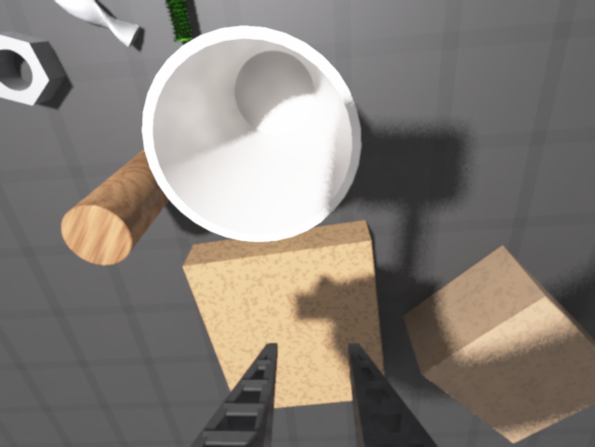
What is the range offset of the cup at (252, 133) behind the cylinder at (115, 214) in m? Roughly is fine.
0.06 metres
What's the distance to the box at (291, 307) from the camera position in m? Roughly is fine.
0.26 metres
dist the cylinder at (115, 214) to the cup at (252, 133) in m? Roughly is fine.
0.09 metres
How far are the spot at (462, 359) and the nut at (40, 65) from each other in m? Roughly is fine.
0.29 metres
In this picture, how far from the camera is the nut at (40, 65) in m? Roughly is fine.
0.20 metres
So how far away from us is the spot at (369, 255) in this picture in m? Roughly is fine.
0.24 metres
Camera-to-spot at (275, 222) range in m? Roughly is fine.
0.15 metres
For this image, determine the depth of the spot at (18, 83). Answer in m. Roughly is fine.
0.21 metres
